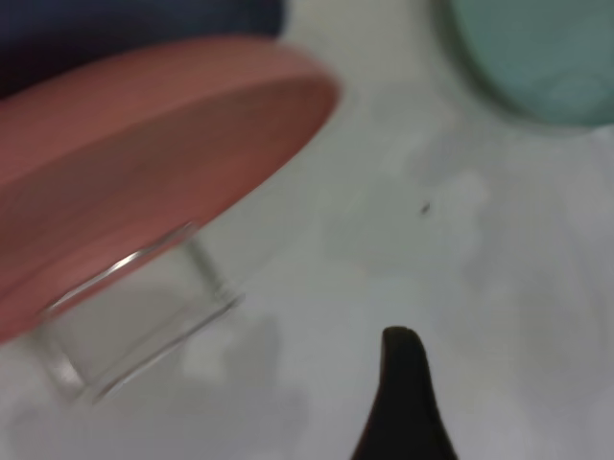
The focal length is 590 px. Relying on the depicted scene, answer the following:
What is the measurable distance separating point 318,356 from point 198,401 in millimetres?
74

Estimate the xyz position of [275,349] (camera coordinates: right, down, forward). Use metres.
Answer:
(-0.022, 0.066, 0.343)

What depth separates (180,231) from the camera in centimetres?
29.7

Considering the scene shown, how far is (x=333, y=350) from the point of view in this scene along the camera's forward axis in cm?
35.5

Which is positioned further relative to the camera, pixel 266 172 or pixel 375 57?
pixel 375 57

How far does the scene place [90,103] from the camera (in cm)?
14.2

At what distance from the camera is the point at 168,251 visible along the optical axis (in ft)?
1.081

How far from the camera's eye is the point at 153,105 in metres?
0.149

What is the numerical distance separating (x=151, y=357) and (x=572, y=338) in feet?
0.933

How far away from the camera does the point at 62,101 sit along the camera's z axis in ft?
0.460

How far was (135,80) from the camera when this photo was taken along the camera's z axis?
0.490 feet

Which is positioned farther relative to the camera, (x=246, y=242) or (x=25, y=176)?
(x=246, y=242)

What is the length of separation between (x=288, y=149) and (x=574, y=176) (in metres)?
0.253

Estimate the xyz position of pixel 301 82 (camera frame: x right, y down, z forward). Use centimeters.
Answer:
(-0.4, -5.2, 20.0)

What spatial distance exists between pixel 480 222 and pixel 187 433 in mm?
230

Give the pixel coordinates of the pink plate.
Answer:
[144,144]

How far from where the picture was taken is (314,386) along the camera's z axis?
34.8cm

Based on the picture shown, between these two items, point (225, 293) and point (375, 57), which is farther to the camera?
point (375, 57)
